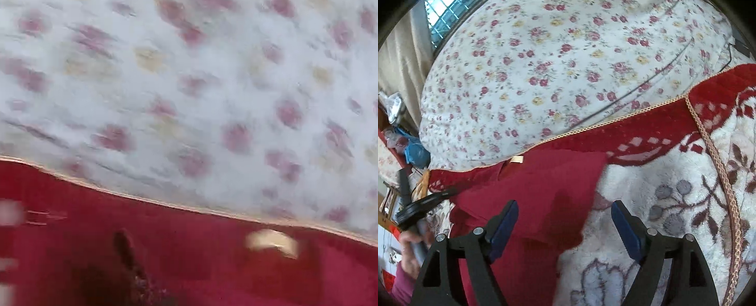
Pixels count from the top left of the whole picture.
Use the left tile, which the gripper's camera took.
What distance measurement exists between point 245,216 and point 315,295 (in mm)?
113

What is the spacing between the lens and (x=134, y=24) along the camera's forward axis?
27.8 cm

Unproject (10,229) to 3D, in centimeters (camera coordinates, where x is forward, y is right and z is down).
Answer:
(21.1, -13.7, 5.4)

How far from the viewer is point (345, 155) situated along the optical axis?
32.0 centimetres

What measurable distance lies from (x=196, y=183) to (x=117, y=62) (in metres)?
0.138

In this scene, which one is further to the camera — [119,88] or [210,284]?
[119,88]

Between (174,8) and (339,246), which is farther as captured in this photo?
(339,246)

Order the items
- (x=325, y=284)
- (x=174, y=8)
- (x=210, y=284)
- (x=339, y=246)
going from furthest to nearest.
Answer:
1. (x=339, y=246)
2. (x=174, y=8)
3. (x=325, y=284)
4. (x=210, y=284)

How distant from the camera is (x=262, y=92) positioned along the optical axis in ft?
0.975

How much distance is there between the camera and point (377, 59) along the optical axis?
0.319m

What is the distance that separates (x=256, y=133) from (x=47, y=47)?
0.212 m

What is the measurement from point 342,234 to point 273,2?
0.269m

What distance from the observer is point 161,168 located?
301 millimetres

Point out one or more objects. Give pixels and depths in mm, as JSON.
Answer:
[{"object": "floral sheet", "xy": [205, 31], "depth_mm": 284}]

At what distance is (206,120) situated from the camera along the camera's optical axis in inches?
11.59

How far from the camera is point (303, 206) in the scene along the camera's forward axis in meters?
0.331

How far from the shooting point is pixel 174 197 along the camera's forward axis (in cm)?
31.2

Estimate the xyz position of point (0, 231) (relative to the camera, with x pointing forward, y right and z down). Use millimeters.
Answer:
(204, -142, 55)
